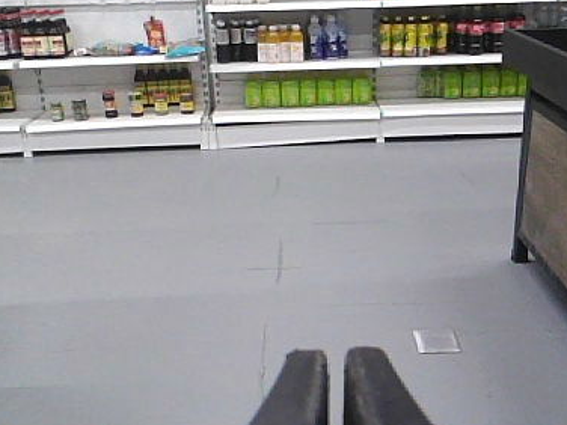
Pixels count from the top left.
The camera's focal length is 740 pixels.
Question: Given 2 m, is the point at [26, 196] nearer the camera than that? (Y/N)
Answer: N

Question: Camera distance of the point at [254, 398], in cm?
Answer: 178.5 cm

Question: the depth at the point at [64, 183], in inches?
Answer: 138.5 in

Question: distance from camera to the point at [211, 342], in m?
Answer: 2.050 m

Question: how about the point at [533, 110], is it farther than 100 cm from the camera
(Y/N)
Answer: Y

